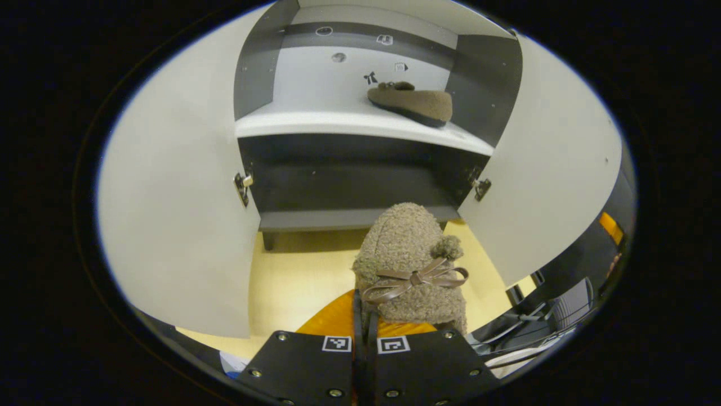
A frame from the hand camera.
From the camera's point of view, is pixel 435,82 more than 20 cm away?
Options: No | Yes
Yes
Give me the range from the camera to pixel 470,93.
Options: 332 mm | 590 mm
332 mm
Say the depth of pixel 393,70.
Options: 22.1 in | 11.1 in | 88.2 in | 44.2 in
11.1 in
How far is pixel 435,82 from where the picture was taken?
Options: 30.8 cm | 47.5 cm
30.8 cm
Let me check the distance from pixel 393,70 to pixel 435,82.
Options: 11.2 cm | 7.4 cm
11.2 cm
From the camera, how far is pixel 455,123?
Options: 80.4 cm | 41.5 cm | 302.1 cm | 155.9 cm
41.5 cm
